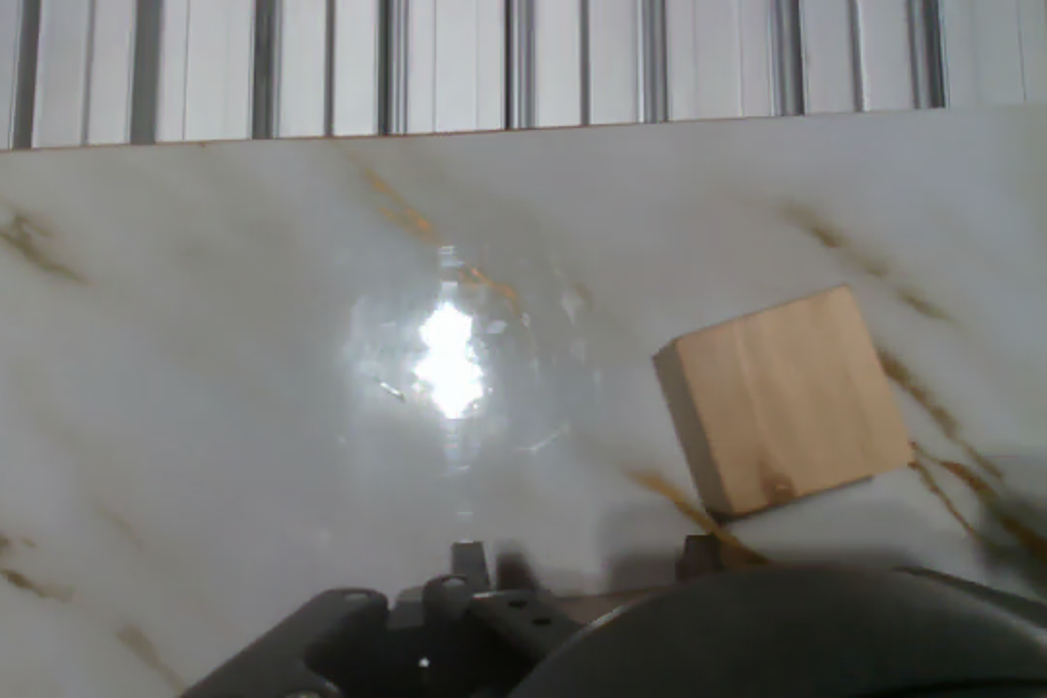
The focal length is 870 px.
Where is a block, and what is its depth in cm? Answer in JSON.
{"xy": [778, 390], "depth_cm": 23.6}
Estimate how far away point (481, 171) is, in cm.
30.1
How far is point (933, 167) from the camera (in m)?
0.287
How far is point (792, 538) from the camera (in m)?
0.277
